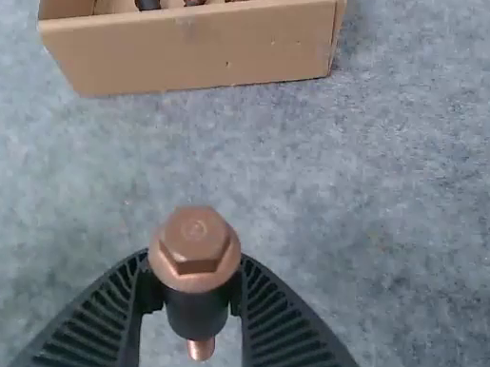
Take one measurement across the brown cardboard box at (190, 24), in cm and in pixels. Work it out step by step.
True size: about 18.7 cm
Edge pixels: (38, 24), (341, 24)
Size in pixels = 341 - 38 = 303 px
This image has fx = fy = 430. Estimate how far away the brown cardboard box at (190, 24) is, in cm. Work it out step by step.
Depth = focal length * true size / size in pixels = 430 * 18.7 / 303 = 26.5 cm
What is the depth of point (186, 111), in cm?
30.7
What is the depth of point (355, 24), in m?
0.323
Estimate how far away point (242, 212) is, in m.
0.264
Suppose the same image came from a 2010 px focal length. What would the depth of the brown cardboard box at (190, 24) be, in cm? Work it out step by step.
Depth = focal length * true size / size in pixels = 2010 * 18.7 / 303 = 124.0 cm
